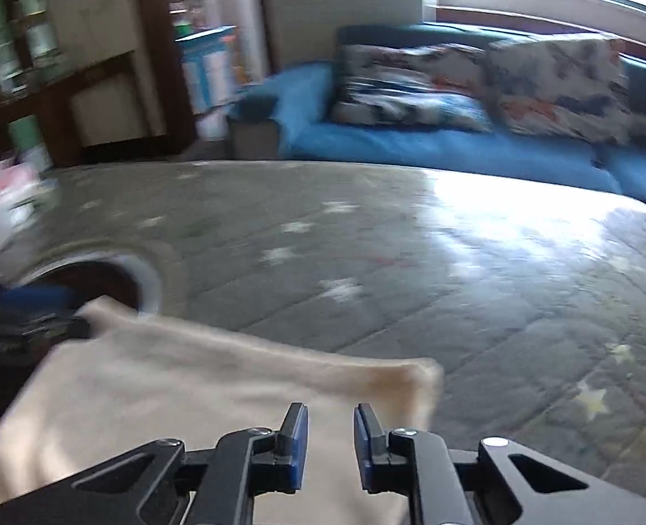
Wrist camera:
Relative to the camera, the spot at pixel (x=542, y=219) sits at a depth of 37 centimeters.
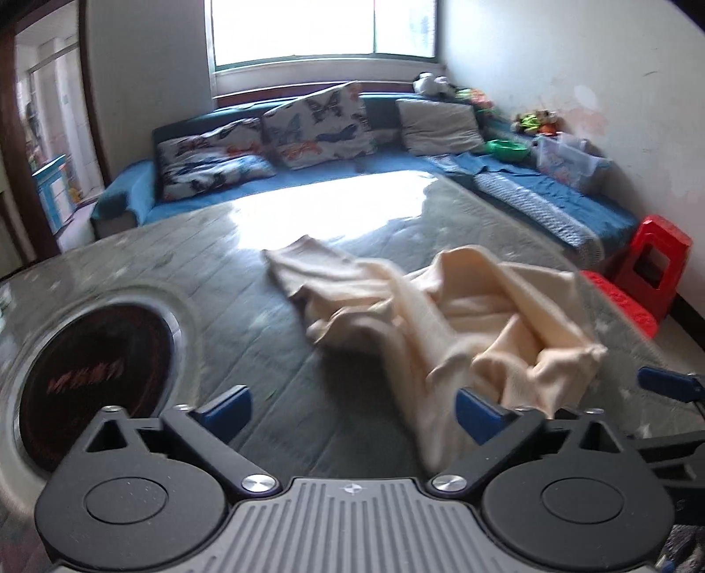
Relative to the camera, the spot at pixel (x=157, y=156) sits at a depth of 147 centimeters.
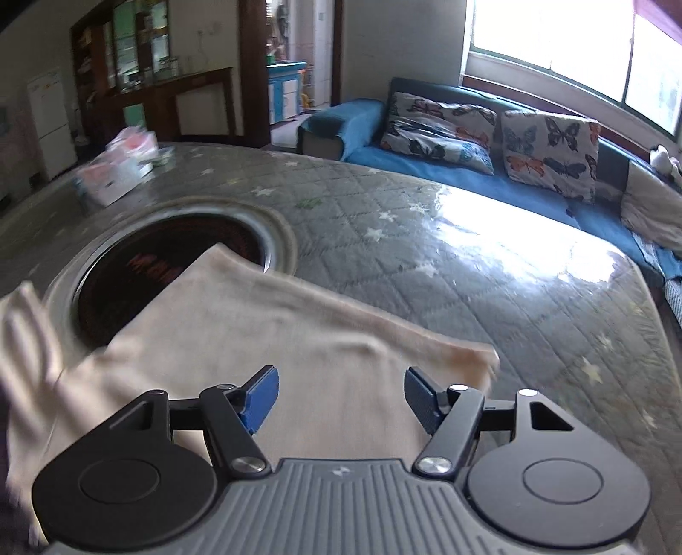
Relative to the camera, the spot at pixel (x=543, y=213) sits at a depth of 115 centimeters.
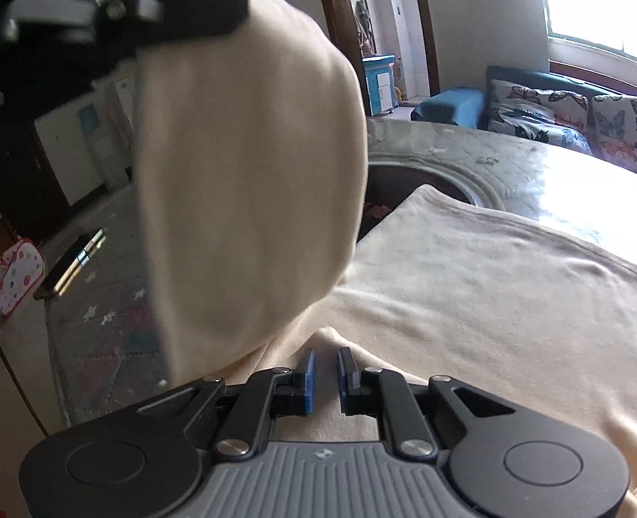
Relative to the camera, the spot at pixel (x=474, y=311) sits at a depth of 18 centimeters.
